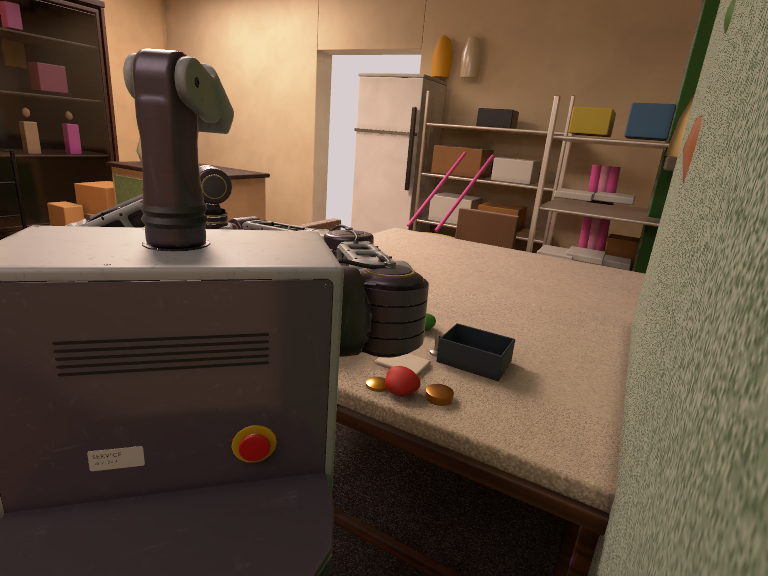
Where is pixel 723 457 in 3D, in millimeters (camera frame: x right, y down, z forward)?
(222, 111, 298)

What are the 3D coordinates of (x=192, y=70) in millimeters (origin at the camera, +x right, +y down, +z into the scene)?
(-185, -210, 441)

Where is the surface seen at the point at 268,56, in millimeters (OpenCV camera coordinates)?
(-1390, -2785, 5485)

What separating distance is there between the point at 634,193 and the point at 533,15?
1.804 m

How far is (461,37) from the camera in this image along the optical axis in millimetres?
4364

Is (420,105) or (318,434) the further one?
(420,105)

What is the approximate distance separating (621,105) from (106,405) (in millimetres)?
4444

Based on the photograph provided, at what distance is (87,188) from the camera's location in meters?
4.473

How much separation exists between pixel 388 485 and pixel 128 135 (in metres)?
6.120

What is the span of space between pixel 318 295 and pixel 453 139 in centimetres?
450.8

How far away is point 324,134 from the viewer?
5.597 m

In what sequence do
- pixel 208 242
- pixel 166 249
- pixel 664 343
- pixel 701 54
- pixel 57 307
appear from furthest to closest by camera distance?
pixel 701 54 > pixel 664 343 > pixel 208 242 > pixel 166 249 > pixel 57 307

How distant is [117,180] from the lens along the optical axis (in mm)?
4306

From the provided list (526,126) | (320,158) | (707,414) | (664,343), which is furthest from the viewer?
(320,158)

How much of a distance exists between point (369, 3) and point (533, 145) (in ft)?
7.477

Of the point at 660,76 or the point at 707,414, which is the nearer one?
the point at 707,414

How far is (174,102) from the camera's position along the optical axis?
1.436 feet

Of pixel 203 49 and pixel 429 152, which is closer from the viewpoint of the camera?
pixel 429 152

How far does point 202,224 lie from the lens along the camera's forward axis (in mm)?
494

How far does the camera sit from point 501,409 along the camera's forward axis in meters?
1.087

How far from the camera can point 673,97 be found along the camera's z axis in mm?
3686

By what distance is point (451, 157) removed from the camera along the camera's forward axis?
167.54 inches

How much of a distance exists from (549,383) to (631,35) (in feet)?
12.312
